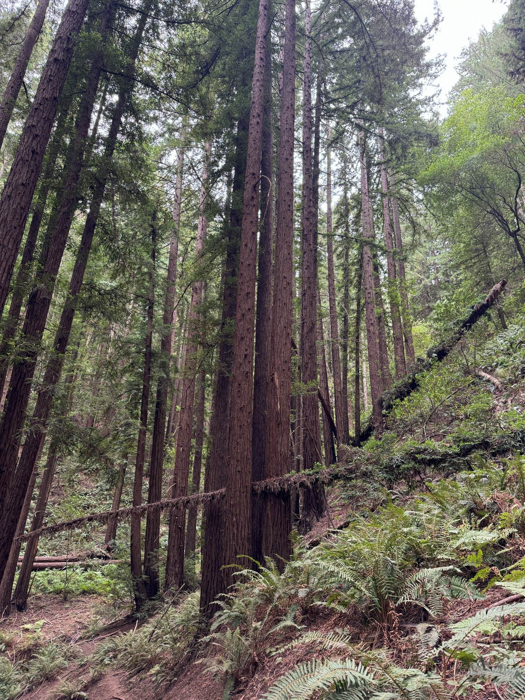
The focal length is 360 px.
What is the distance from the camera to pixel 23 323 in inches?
288

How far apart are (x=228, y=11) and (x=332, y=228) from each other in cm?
1187

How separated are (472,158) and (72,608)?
2249 cm

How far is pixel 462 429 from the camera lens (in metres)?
6.00

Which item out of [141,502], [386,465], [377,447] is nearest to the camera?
[386,465]

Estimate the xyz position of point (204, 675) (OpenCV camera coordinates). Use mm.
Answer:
(-732, 4089, 4570)

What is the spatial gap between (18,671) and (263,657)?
7733 mm

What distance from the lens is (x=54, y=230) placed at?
807 centimetres

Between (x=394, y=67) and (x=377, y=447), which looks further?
(x=394, y=67)

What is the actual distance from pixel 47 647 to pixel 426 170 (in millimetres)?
20602

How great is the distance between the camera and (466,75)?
84.0ft

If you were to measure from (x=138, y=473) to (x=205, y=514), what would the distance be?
4425 millimetres

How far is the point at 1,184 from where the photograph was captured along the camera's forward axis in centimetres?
1847

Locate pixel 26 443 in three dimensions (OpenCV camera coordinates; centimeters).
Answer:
(-456, 182, 704)

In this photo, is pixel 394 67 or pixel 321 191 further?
pixel 321 191

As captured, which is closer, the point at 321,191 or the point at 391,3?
the point at 391,3

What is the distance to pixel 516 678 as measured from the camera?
63.3 inches

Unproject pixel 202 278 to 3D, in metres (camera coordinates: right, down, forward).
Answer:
(-1.48, -1.76, 8.93)

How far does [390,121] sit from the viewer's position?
39.9 ft

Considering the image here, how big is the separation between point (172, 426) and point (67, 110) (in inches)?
818

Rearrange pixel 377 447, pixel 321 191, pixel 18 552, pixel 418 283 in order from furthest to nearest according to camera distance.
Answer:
pixel 418 283 > pixel 321 191 > pixel 18 552 > pixel 377 447

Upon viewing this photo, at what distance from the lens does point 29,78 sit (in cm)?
1299

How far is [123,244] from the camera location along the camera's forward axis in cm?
905
